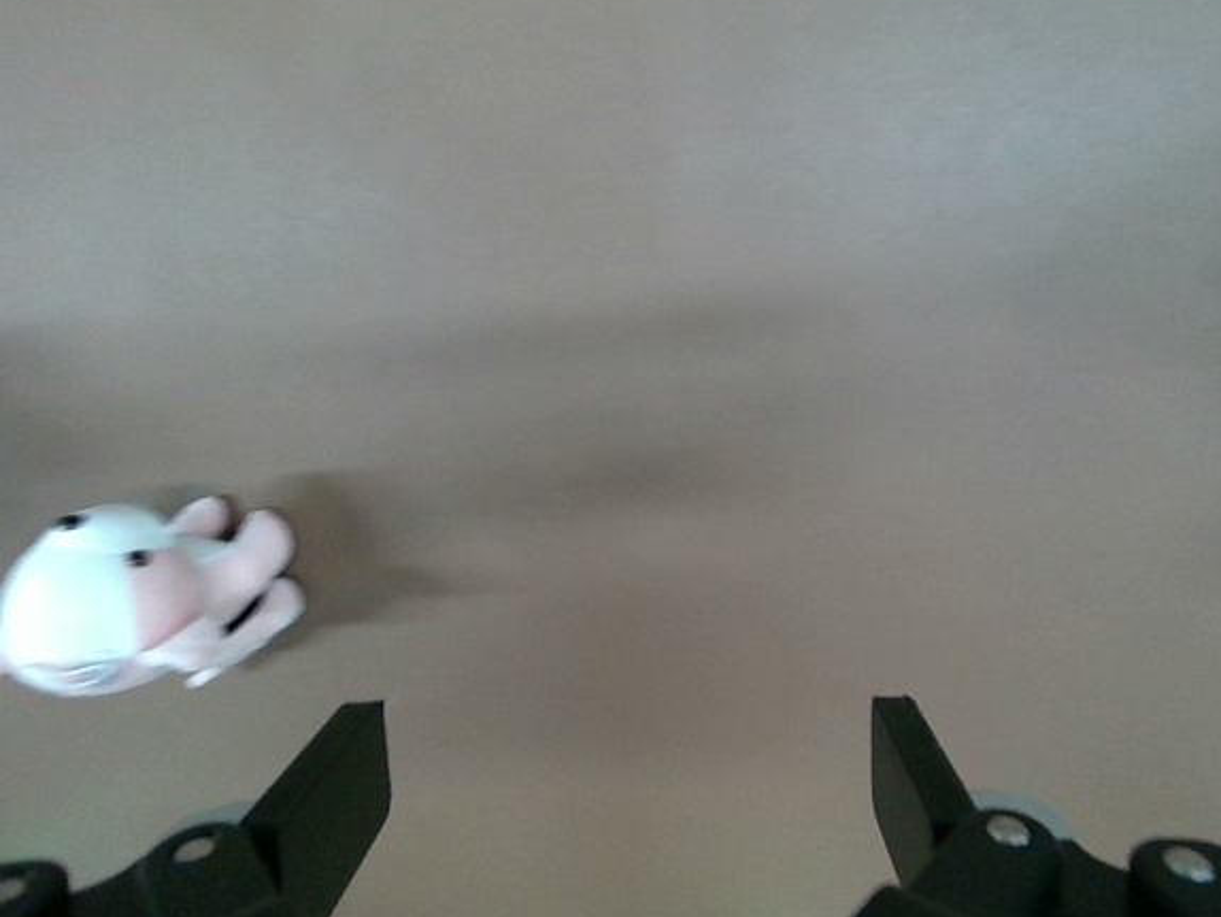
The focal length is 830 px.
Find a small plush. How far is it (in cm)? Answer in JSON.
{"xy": [124, 596], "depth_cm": 47.3}
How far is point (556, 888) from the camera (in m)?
0.645
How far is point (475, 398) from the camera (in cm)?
56.0
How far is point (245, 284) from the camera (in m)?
0.569
